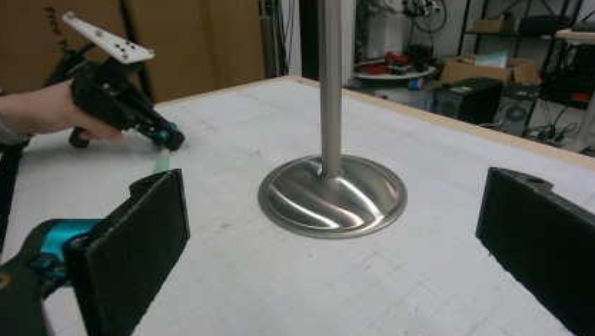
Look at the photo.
Point to the metal stand, then give the depth in millimetres. It may not be in the frame, in which case answer "None". (332, 193), 294 mm
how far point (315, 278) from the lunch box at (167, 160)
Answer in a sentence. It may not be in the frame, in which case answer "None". None
